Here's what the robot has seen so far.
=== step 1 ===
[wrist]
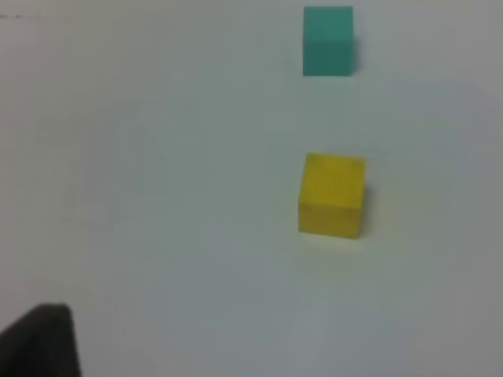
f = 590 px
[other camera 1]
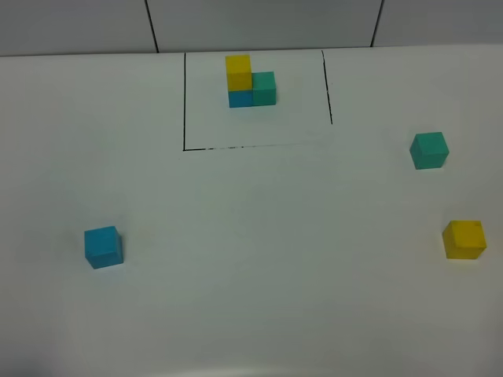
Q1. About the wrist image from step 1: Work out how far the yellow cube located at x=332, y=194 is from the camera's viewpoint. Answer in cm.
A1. 36.9cm

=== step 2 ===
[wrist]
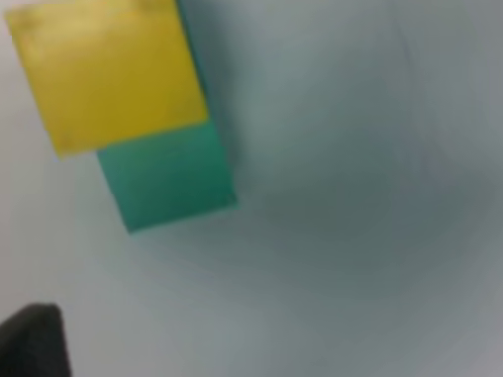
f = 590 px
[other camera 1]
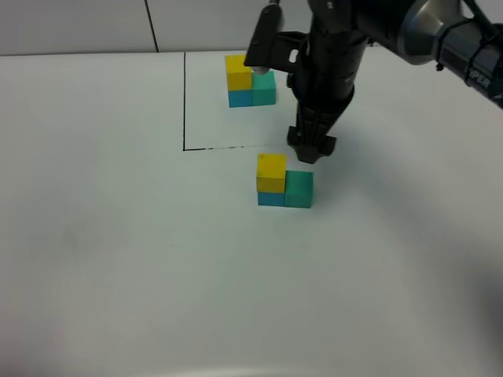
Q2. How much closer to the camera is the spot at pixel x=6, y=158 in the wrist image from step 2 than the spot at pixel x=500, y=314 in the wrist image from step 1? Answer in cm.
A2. 13.1cm

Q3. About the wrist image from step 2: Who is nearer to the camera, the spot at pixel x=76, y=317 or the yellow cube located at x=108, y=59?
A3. the yellow cube located at x=108, y=59

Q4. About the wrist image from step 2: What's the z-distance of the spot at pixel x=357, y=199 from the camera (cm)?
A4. 24.5cm

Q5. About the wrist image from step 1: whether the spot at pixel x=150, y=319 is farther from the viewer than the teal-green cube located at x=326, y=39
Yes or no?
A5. no

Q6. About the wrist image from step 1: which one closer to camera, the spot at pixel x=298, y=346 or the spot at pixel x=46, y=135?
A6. the spot at pixel x=298, y=346

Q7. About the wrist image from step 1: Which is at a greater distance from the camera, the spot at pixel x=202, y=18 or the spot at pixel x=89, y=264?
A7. the spot at pixel x=202, y=18

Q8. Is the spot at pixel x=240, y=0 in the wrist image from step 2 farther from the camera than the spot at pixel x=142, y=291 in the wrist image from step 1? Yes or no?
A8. no

